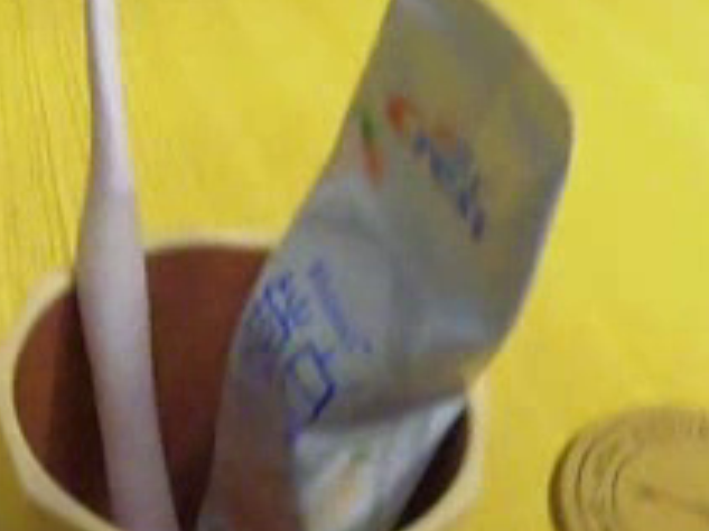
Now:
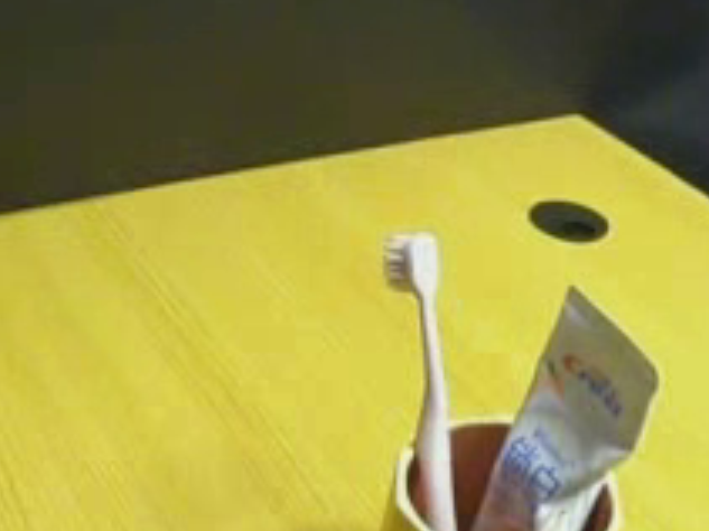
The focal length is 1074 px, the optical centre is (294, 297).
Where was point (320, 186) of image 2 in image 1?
out of view
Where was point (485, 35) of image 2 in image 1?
out of view
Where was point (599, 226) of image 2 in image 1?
out of view
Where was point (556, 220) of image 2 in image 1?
out of view
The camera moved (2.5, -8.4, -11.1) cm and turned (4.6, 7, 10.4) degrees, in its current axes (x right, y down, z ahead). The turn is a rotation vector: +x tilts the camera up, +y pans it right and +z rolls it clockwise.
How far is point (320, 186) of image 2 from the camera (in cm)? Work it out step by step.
Match in image 1: out of view, so can't triangulate
Depth ~ 71.3 cm
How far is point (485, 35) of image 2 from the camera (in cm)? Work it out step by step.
Match in image 1: out of view, so can't triangulate
Depth ~ 69.8 cm
